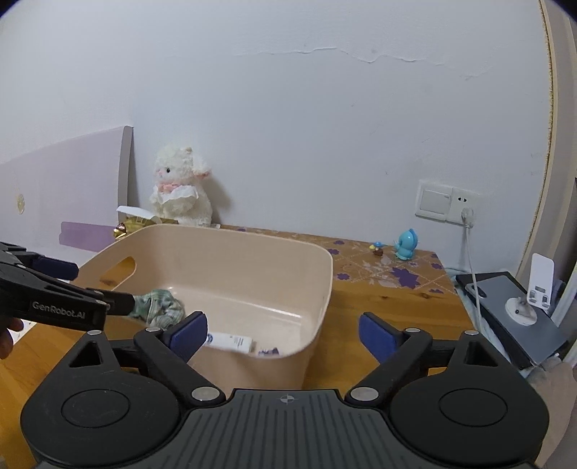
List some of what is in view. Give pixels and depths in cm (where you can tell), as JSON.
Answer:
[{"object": "white box", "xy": [231, 340], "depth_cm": 33.2}, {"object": "crumpled green checked cloth", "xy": [159, 307]}, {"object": "beige plastic bin", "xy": [224, 245], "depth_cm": 39.4}]

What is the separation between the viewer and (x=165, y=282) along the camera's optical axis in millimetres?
436

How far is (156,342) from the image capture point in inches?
3.17

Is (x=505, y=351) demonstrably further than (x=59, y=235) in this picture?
No

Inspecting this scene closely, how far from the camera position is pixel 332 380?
0.30 m

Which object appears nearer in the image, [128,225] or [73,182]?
[128,225]

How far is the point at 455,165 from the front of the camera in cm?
53.6

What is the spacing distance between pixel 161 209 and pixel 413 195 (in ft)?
2.00

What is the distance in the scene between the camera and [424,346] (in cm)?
7.8

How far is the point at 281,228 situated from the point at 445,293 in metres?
0.43

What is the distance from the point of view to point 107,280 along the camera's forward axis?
0.46 m

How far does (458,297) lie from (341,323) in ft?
0.87

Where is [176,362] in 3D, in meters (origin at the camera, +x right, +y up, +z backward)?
(-0.032, -0.032, -0.070)

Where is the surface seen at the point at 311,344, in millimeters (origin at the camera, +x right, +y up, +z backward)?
(20, -71, -204)

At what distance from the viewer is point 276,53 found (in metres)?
0.51

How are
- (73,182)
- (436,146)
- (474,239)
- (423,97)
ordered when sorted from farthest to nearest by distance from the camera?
1. (73,182)
2. (474,239)
3. (436,146)
4. (423,97)

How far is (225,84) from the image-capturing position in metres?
0.56

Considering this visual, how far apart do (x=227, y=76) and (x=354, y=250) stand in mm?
532
